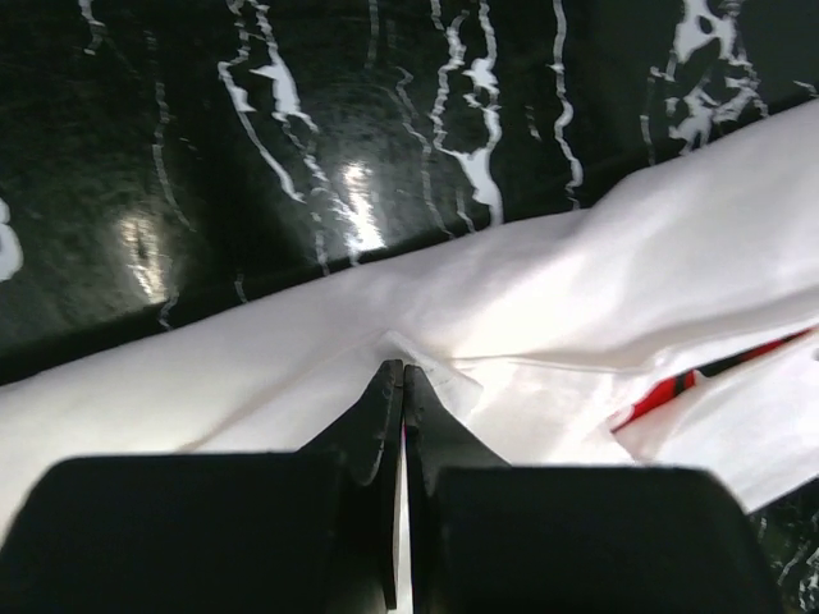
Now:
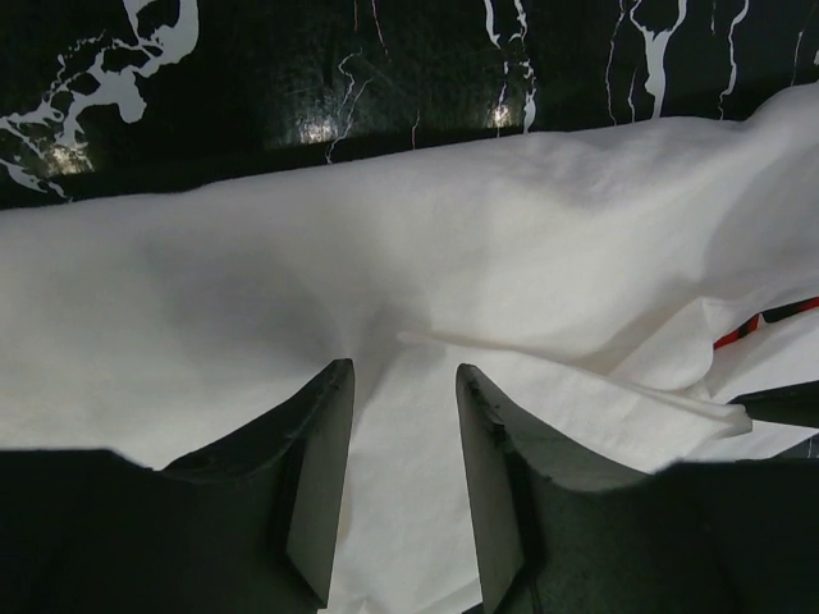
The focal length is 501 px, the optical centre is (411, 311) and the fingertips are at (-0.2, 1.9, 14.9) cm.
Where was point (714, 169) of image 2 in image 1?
[533, 281]
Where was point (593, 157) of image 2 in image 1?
[403, 288]
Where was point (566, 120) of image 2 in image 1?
[395, 245]
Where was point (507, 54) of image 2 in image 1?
[313, 205]
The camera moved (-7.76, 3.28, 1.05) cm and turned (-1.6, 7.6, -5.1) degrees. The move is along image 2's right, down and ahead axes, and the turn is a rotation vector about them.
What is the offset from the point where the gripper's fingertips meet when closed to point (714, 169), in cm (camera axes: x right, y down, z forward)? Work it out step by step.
In image 1: (533, 281)
Lens distortion: small
With the camera's turn undone = (533, 281) rotated by (1.6, -7.6, 5.1) degrees = (467, 276)
Parallax in x = 467 - 714 = -247 px
Pixels from centre = 467 - 411 = 56 px
Depth = (focal length * move right - pixels from centre * move ahead) / parallax = (501 * (-7.76) - 56 * 1.05) / (-247) = (-3887.76 - 58.8) / (-247) = -3946.56 / (-247) = 16.0 cm
Right of the camera = (x - centre x) * depth / focal length = (714 - 411) * 16.0 / 501 = 9.7 cm
Down from the camera = (y - centre y) * depth / focal length = (169 - 311) * 16.0 / 501 = -4.5 cm
From the fingertips = (right, down, depth) - fingertips = (9.7, -4.5, 16.0) - (-0.2, 1.9, 14.9) = (9.9, -6.4, 1.1) cm
Would the fingertips close on that exact spot? no
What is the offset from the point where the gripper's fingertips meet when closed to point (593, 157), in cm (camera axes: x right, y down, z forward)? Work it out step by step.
In image 1: (403, 288)
Lens distortion: small
With the camera's turn undone = (403, 288) rotated by (1.6, -7.6, 5.1) degrees = (339, 270)
Parallax in x = 339 - 593 = -254 px
Pixels from centre = 339 - 411 = -72 px
Depth = (focal length * move right - pixels from centre * move ahead) / parallax = (501 * (-7.76) - (-72) * 1.05) / (-254) = (-3887.76 - (-75.6)) / (-254) = -3812.16 / (-254) = 15.0 cm
Right of the camera = (x - centre x) * depth / focal length = (593 - 411) * 15.0 / 501 = 5.4 cm
Down from the camera = (y - centre y) * depth / focal length = (157 - 311) * 15.0 / 501 = -4.6 cm
From the fingertips = (right, down, depth) - fingertips = (5.4, -4.6, 15.0) - (-0.2, 1.9, 14.9) = (5.6, -6.5, 0.1) cm
Would the fingertips close on that exact spot? no
